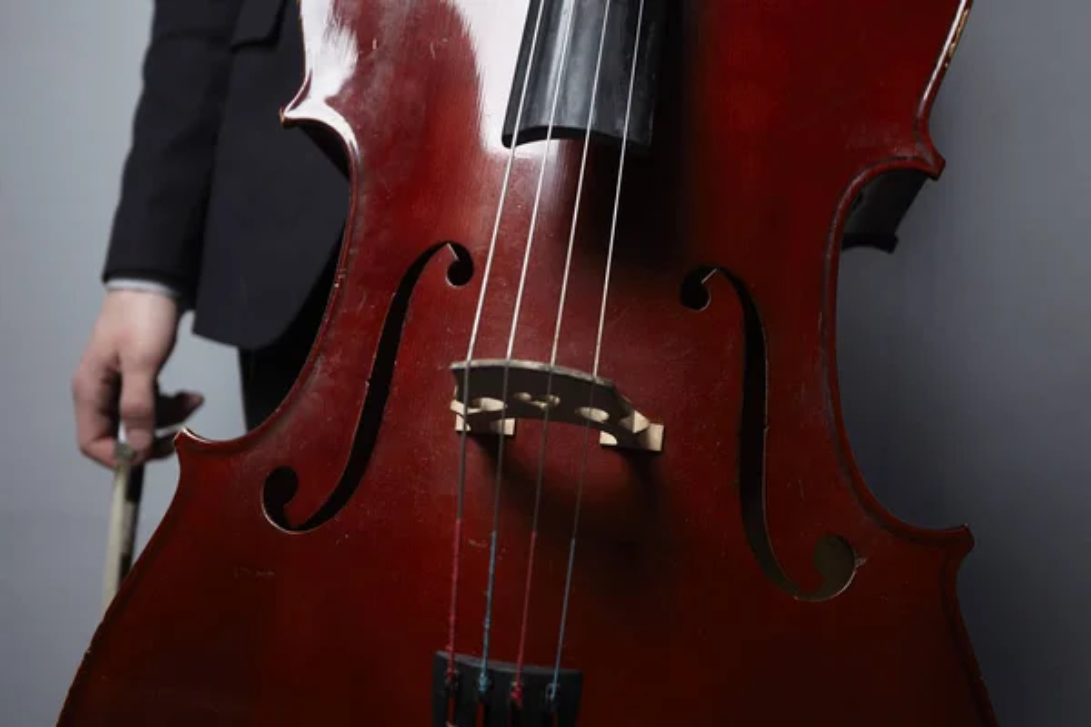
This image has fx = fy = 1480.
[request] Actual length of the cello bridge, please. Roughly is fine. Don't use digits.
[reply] Nine centimetres.
